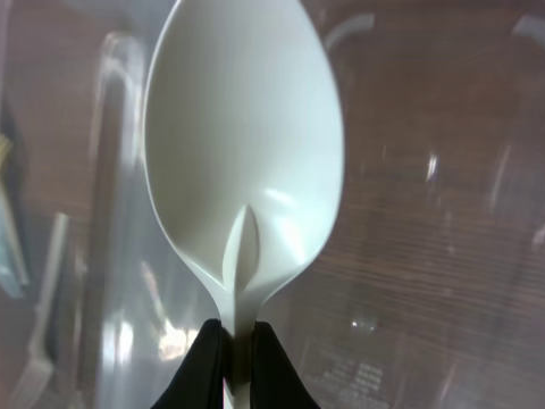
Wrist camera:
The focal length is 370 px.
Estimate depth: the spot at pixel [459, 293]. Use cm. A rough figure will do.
The spot at pixel [459, 293] sits about 17 centimetres away.

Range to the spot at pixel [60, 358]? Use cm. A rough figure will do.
I'd estimate 27 centimetres.

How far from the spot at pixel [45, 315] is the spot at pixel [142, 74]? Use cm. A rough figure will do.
They're about 20 centimetres apart.

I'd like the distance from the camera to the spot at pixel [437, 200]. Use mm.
I'd estimate 172 millimetres.

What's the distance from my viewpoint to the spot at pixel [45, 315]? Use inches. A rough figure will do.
It's 11 inches away.

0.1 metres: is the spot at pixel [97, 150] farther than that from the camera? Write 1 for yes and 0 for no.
1

